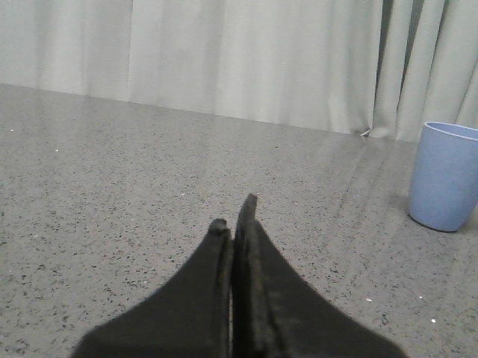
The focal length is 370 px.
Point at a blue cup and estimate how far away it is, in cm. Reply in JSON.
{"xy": [446, 177], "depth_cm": 37.1}
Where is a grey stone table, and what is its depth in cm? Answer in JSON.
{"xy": [150, 209], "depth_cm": 34.7}
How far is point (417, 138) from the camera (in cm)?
81.2
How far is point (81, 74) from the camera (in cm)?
75.6
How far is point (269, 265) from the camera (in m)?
0.09
